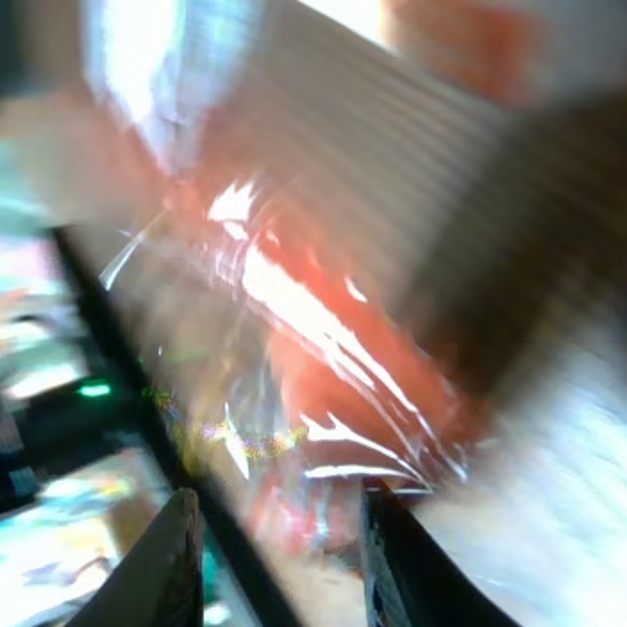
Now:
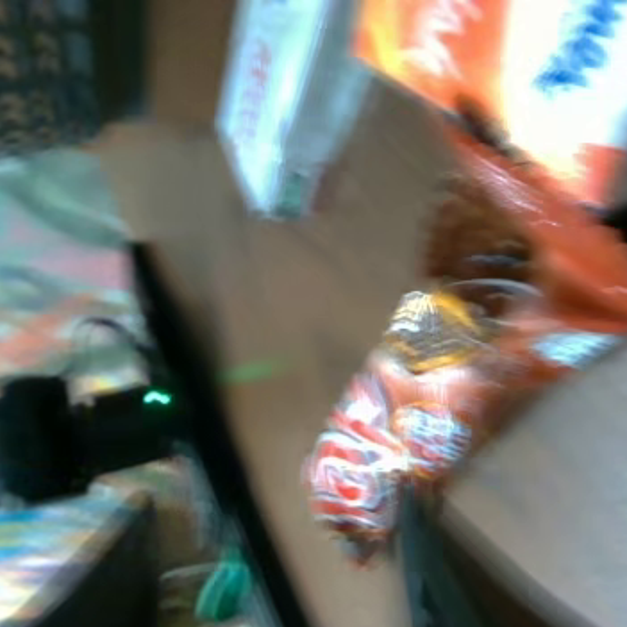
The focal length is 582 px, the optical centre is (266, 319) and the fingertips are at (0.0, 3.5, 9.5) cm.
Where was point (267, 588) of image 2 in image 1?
[241, 582]
